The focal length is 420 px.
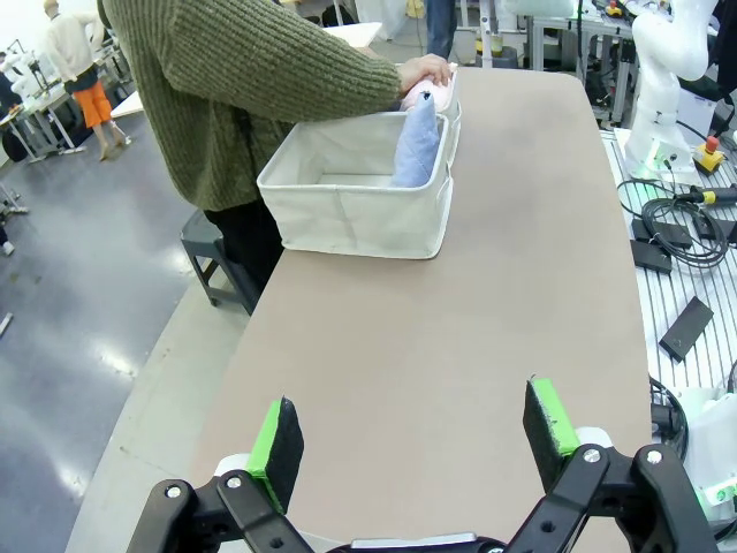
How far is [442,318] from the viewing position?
58.6cm

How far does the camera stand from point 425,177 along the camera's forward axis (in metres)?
0.636

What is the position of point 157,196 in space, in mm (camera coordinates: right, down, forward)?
(-1440, -587, 2587)

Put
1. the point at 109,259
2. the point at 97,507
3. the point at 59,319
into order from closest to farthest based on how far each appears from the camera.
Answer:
the point at 97,507, the point at 59,319, the point at 109,259

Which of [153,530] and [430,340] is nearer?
[153,530]

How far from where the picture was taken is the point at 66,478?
4.483 ft

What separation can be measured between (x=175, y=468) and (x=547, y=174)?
154.1 cm

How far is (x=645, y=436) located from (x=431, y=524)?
0.290 metres

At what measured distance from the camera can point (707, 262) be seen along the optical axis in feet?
2.237

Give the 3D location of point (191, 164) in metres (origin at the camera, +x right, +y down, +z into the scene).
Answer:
(-0.333, -0.224, 0.728)

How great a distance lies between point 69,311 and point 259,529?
8.575 ft

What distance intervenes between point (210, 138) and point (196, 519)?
2.418ft

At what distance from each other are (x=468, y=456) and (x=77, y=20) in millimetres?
3828

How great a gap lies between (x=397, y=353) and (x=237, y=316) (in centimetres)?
137.6

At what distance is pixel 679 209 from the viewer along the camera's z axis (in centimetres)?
80.1

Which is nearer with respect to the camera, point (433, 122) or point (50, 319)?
point (433, 122)

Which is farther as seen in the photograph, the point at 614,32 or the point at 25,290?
the point at 25,290

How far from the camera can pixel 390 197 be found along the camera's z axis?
56.9cm

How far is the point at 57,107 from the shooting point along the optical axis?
10.566 ft

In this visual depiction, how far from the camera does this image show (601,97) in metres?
2.259

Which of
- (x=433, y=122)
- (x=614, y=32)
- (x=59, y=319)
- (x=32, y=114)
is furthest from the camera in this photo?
(x=32, y=114)

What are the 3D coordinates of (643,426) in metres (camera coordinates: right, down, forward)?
(0.351, 0.184, 0.427)

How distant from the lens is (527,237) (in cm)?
65.0
